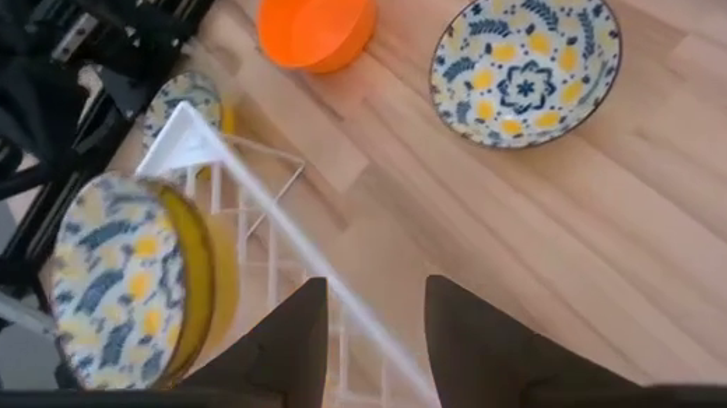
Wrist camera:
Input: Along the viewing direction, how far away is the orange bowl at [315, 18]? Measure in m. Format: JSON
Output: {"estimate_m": 0.463}
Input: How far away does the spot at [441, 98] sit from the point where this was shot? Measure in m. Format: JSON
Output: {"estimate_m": 0.341}
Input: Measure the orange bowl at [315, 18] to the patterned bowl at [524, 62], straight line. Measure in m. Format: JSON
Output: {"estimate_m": 0.217}
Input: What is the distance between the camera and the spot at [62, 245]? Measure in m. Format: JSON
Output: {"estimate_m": 0.257}
